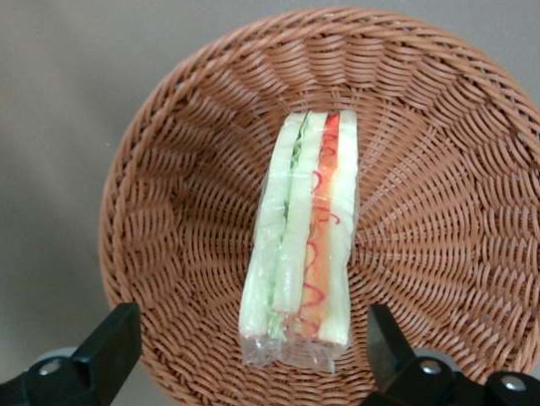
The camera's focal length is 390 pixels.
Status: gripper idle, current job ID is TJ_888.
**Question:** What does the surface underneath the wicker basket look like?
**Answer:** Plain and grey

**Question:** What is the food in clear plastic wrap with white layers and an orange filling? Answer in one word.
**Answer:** Sandwich

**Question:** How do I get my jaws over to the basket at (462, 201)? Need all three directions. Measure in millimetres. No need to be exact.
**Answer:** Right: 137 millimetres / up: 23 millimetres / forward: 111 millimetres.

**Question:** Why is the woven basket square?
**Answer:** It isn't square; it's round.

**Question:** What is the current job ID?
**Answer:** The current job ID is TJ_888.

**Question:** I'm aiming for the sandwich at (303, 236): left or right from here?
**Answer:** Right.

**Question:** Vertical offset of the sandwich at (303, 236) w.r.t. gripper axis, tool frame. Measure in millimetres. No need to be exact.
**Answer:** Up: 23 millimetres.

